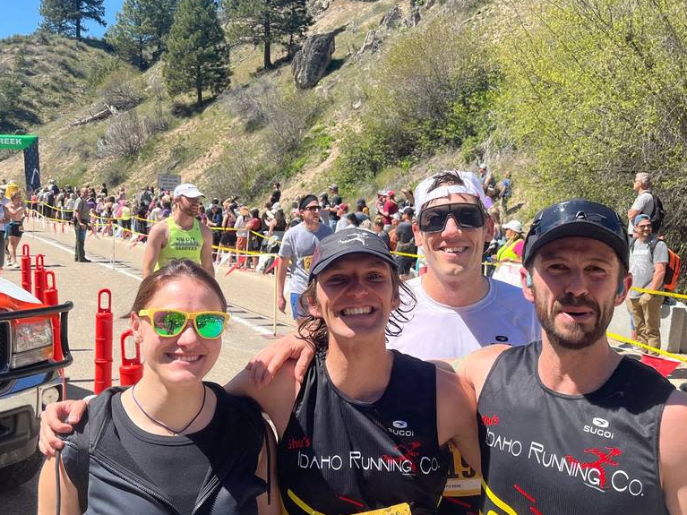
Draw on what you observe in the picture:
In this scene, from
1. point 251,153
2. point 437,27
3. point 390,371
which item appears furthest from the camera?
point 251,153

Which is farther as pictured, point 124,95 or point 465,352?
point 124,95

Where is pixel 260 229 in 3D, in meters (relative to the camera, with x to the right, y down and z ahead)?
(-2.28, -0.76, 20.09)

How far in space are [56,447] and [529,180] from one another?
14718 millimetres

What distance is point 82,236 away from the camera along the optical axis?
20.6 meters

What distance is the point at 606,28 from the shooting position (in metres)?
12.6

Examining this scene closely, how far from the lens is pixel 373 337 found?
81.6 inches

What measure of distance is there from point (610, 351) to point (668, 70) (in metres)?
11.7

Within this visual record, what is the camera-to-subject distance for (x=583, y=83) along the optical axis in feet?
42.6

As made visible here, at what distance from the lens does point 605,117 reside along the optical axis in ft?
42.1

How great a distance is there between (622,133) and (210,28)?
51.3 m

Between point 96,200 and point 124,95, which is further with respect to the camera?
point 124,95

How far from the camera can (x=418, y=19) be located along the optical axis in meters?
44.9

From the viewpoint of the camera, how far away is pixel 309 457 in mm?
2045

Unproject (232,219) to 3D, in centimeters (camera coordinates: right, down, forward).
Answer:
(-336, -114, 2225)

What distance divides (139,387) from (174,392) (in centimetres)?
14

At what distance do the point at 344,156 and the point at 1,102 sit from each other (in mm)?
53784

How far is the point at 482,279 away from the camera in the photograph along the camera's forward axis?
2850 millimetres

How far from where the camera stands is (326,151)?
40266mm

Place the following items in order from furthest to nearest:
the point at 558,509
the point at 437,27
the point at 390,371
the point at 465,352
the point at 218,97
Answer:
the point at 218,97 → the point at 437,27 → the point at 465,352 → the point at 390,371 → the point at 558,509

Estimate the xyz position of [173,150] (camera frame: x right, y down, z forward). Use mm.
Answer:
(-12927, -8107, 55840)

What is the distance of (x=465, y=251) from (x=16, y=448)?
2.89 m
